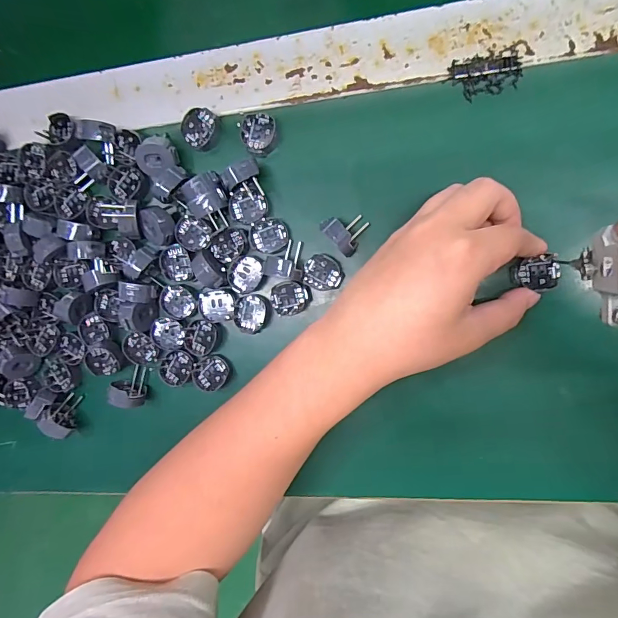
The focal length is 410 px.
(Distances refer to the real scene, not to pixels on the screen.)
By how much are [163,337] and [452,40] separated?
0.974ft

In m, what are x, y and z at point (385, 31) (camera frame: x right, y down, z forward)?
(0.053, -0.192, 0.285)

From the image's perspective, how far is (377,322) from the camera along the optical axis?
0.769 feet

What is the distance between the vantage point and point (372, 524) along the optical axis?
1.038 ft

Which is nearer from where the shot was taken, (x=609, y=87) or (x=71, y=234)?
(x=609, y=87)

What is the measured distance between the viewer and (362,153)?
296 millimetres

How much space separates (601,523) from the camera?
1.150 feet

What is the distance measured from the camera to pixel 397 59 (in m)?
0.286

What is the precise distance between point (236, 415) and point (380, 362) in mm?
100

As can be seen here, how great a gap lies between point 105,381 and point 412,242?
0.866 feet

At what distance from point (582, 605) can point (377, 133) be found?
0.339m

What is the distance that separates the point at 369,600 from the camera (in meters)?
0.252

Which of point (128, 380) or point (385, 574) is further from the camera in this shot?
point (128, 380)

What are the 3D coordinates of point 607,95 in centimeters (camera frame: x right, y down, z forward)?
(19.3, -13.8, 26.6)

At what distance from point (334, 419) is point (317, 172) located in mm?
176

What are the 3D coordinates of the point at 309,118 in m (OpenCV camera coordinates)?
(0.001, -0.137, 0.298)

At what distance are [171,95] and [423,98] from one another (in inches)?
7.42

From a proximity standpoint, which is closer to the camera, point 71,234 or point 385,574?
point 385,574

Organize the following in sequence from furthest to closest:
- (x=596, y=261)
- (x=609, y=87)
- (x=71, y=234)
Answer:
(x=71, y=234) > (x=609, y=87) > (x=596, y=261)

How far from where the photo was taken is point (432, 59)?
28.2 centimetres

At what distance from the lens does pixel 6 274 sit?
0.340 metres

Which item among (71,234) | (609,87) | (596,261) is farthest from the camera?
(71,234)

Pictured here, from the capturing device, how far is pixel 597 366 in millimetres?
275
